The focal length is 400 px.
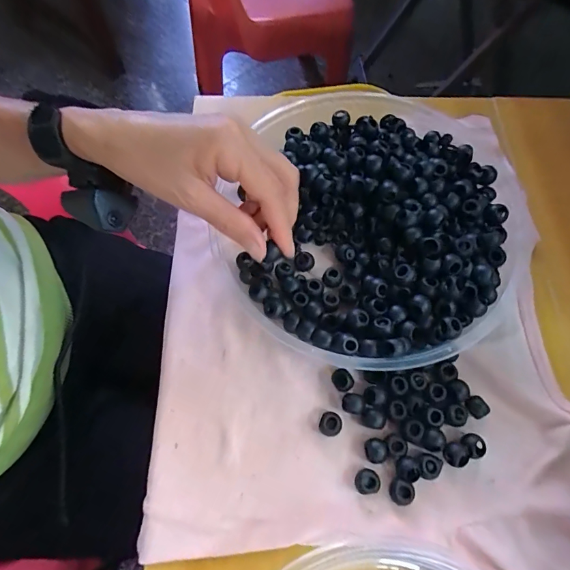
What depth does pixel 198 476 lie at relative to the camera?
0.26 meters

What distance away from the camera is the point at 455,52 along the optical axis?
3.371ft

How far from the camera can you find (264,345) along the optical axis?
0.29 meters

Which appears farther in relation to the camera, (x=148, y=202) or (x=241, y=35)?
(x=148, y=202)

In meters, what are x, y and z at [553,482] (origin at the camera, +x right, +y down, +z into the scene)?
(0.174, 0.128, 0.257)

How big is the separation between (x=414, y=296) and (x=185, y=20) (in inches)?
50.51

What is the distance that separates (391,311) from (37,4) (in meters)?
1.27

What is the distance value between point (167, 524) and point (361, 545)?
12.0 cm

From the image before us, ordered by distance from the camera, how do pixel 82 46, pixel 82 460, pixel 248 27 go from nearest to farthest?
pixel 82 460
pixel 248 27
pixel 82 46

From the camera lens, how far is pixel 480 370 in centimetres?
28.5

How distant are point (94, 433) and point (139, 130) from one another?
301 mm

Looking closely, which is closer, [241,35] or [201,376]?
[201,376]

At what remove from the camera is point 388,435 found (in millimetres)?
268

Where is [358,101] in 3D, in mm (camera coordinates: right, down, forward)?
(64, -159, 345)

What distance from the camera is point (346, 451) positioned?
0.876 feet

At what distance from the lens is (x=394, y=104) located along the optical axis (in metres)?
0.35

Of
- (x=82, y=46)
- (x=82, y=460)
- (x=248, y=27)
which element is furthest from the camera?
(x=82, y=46)

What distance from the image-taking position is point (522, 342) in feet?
0.97

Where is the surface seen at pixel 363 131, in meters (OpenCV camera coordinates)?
(0.066, -0.131, 0.338)

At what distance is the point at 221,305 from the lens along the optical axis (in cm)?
30.3

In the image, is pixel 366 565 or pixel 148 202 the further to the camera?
pixel 148 202

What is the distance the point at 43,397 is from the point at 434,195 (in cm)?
39.7

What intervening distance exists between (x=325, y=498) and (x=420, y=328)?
127 mm
